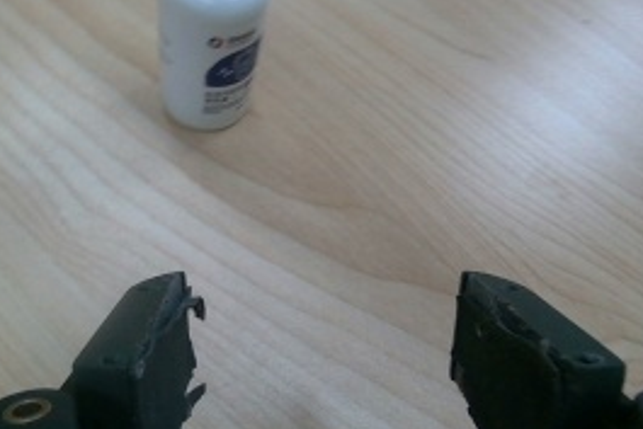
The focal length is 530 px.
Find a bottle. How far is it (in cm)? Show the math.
Pixel: (214, 59)
Edge pixels: (161, 61), (255, 61)
Size in pixels = 255 - 161 = 94 px
Physical size ~ 2.9 cm
Depth = focal length * physical size / size in pixels = 530 * 2.9 / 94 = 16.4 cm
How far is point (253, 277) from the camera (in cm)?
16.5
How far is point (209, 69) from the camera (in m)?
0.157
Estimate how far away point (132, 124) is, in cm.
17.7
